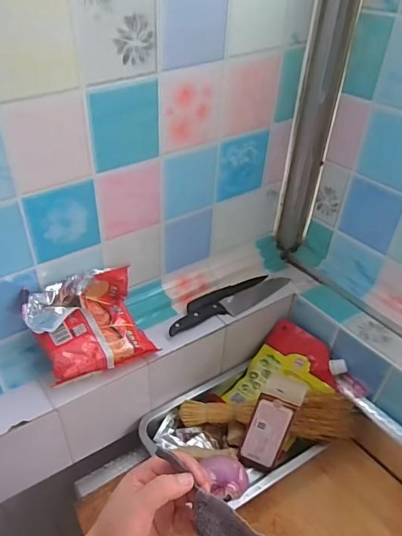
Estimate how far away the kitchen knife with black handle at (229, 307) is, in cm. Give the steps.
Opposite edges: (175, 320), (289, 282)
Actual size ≈ 20.0 cm
Size in pixels = √((289 − 175)² + (320 − 282)²) = 120 px
Focal length ≈ 440 px
Depth = focal length × actual size ÷ size in pixels = 440 × 20.0 ÷ 120 = 73.3 cm
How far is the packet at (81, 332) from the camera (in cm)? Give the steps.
Opposite edges: (21, 314), (128, 275)
Actual size ≈ 16.3 cm
Size in pixels = √((128 − 21)² + (314 − 275)²) = 114 px
Depth = focal length × actual size ÷ size in pixels = 440 × 16.3 ÷ 114 = 62.9 cm
